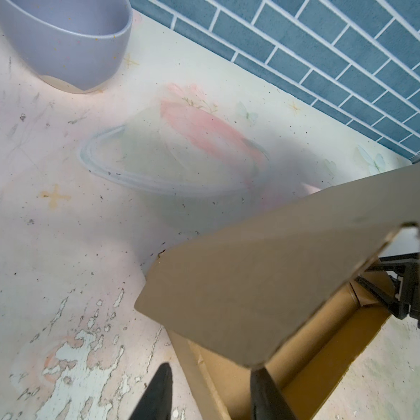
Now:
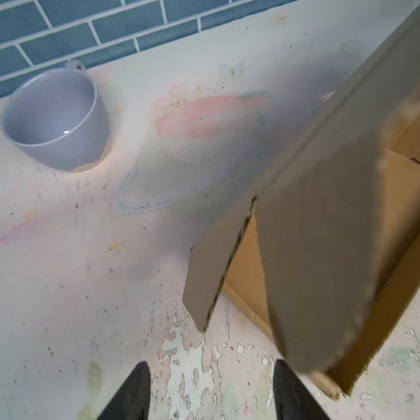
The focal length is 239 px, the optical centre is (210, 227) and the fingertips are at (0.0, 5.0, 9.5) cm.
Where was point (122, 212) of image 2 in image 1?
[81, 163]
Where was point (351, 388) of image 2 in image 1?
out of view
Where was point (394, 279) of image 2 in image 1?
[302, 376]
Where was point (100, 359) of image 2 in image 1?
out of view
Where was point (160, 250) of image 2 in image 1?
[110, 232]
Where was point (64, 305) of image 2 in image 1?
out of view
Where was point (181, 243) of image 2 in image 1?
[137, 238]
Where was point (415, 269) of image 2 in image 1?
[330, 370]
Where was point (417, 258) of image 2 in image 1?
[329, 362]
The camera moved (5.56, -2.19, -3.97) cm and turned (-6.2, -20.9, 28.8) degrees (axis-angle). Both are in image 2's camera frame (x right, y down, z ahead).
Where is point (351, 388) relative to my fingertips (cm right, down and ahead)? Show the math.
Same point in image 1: out of view, so can't triangulate
Depth by eye: about 18.1 cm
Right of the camera: about 10.7 cm
Down from the camera: about 11.4 cm
From the fingertips = (right, down, depth) - fingertips = (10.7, 11.4, 18.1) - (0.0, 5.0, 9.5) = (10.7, 6.4, 8.6) cm
Is that point where the fingertips would close? no
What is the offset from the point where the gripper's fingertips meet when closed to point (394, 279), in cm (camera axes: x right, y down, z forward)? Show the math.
Same point in image 1: (302, 376)
Lens distortion: small
Without the rotation = (302, 376) rotated by (6.2, 20.9, -28.8) degrees = (490, 281)
Shift in x = 490 - 394 = 96 px
Pixels from centre = 490 - 210 = 280 px
Depth = (focal length * move right - pixels from centre * move ahead) / shift = (239 * 5.56 - 280 * (-3.97)) / 96 = (1328.84 - (-1111.6)) / 96 = 2440.44 / 96 = 25.4 cm
Right of the camera: about 19.6 cm
Down from the camera: about 5.1 cm
From the fingertips = (right, down, depth) - fingertips = (19.6, 5.1, 25.4) - (0.0, 5.0, 9.5) = (19.6, 0.1, 15.9) cm
Is that point where the fingertips would close? no
